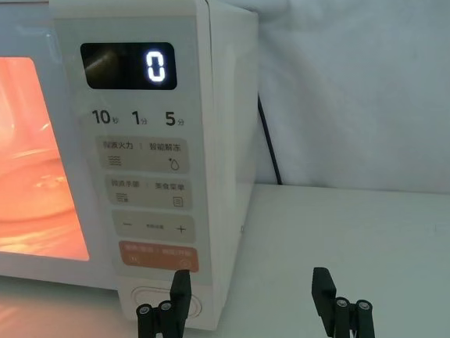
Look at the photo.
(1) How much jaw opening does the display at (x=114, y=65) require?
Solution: Around 0.023 meters, I'd say.
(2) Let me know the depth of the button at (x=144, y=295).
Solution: About 0.236 meters from the camera.
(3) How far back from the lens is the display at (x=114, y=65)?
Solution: Roughly 0.161 meters.
